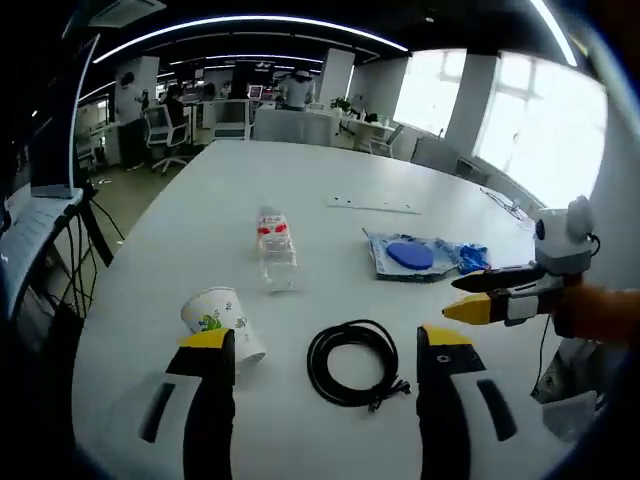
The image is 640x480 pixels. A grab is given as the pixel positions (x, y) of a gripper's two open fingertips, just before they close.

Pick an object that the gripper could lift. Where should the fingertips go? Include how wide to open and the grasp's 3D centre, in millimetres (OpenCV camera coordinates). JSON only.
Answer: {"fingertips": [[250, 239], [293, 237]], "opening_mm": 71, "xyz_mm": [-87, 2, 335]}

